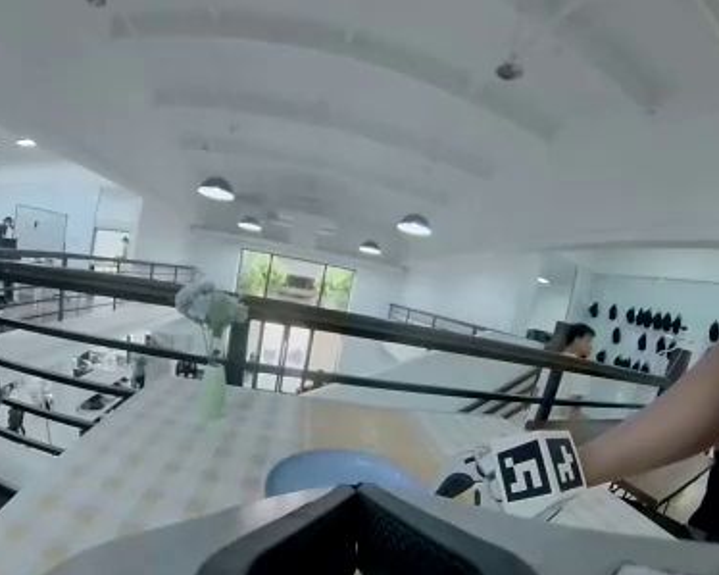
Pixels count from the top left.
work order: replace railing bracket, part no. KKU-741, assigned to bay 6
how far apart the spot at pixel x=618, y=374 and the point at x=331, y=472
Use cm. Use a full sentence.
The segment joining the spot at pixel x=618, y=374 and the point at x=331, y=472 has a length of 175.0 cm.
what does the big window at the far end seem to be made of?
glass in a dark frame
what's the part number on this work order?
the part number is KKU-741.
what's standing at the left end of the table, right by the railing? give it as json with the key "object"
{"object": "vase with flowers"}
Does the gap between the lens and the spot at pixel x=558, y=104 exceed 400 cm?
no
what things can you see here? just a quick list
flowers in a vase, table, railing, hanging lamps, blue rounded object, black and white marker, someone's arm, windows
